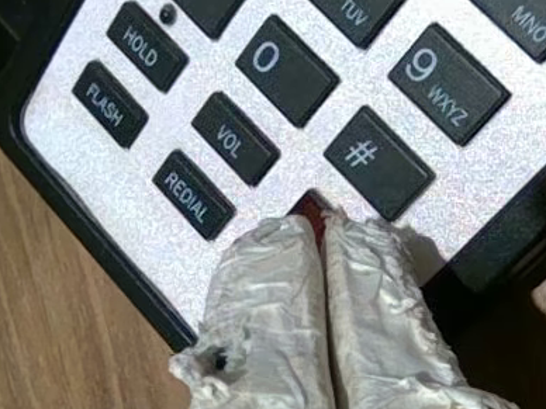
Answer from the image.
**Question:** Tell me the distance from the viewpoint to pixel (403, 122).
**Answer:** Approx. 13 cm

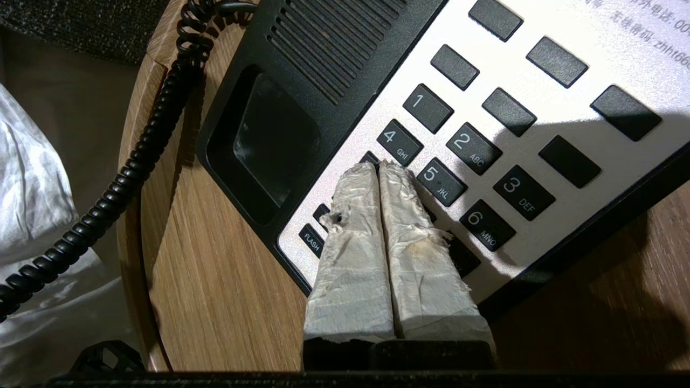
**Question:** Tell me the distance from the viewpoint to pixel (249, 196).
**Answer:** Approx. 17 cm

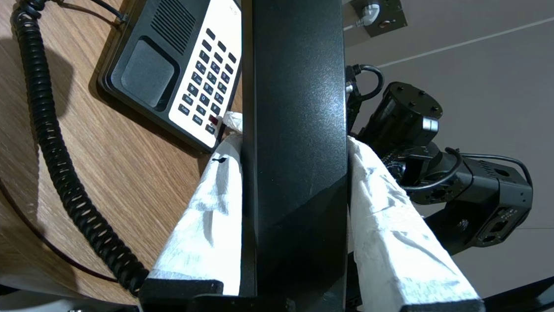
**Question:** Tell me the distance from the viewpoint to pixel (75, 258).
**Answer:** Approx. 26 cm

